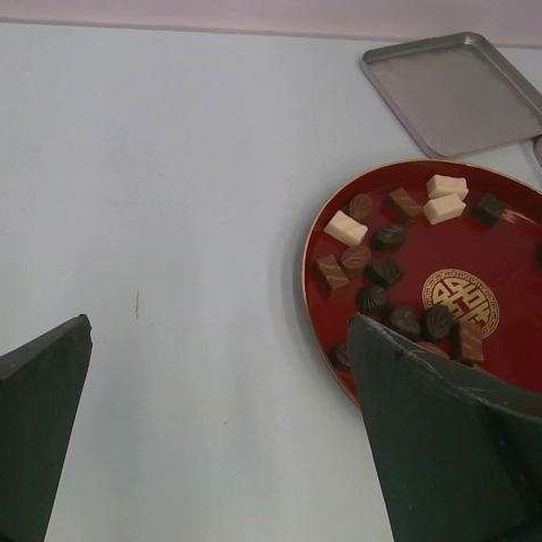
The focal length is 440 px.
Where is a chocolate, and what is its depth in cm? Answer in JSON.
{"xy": [388, 272], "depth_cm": 39.3}
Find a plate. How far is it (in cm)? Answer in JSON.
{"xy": [524, 250], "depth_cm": 42.8}
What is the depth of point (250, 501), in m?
0.317
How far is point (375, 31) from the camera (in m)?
0.592
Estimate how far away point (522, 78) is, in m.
0.547
